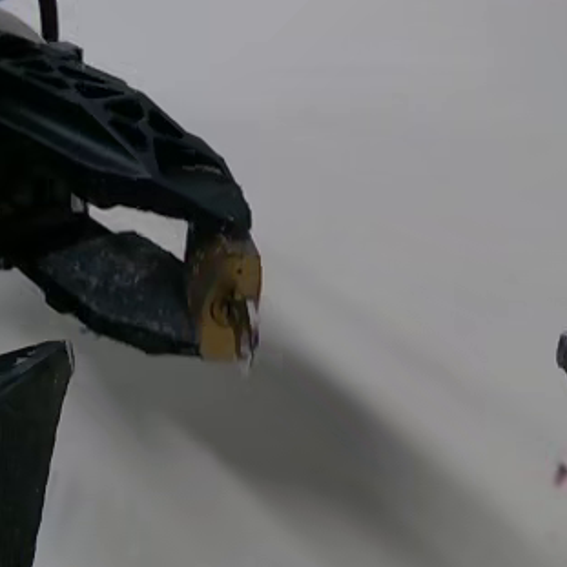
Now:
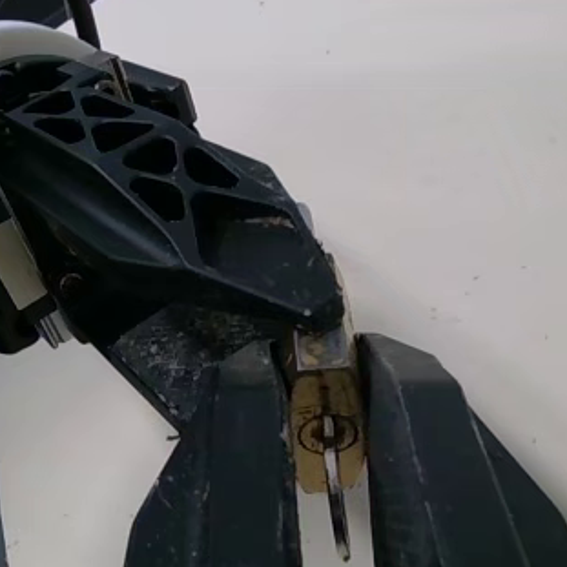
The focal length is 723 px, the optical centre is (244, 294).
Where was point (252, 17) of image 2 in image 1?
[144, 40]
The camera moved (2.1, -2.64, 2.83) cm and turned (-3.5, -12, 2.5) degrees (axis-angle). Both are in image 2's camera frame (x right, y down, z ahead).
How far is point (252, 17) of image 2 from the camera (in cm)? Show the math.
Match in image 1: (144, 40)
Lens distortion: small
Corrected for the turn = (144, 40) rotated by (3.5, 12, -2.5) degrees = (283, -7)
Parallax in x = 283 - 252 = 31 px
Pixels from centre = 283 - 244 = 39 px
Depth = (focal length · move right - pixels from centre · move ahead) / parallax = (723 · 2.1 - 39 · 2.83) / 31 = (1518.3 - 110.37) / 31 = 1407.93 / 31 = 45.4 cm
